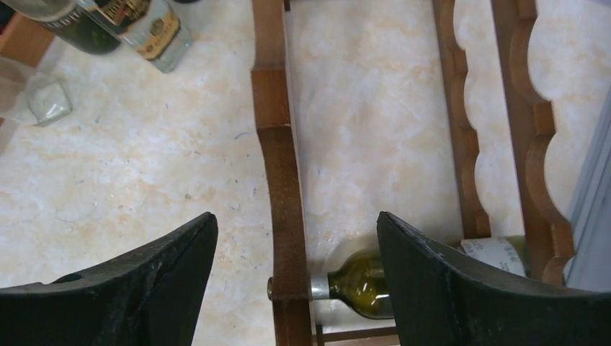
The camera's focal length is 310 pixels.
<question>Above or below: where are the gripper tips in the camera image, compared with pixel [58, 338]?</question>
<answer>above</answer>
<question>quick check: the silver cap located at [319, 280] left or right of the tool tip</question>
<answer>right</answer>
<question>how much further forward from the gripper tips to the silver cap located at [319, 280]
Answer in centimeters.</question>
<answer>5.0</answer>
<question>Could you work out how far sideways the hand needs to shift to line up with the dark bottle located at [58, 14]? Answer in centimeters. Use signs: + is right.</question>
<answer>-24.8</answer>
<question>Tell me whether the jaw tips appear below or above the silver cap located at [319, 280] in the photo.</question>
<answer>above</answer>
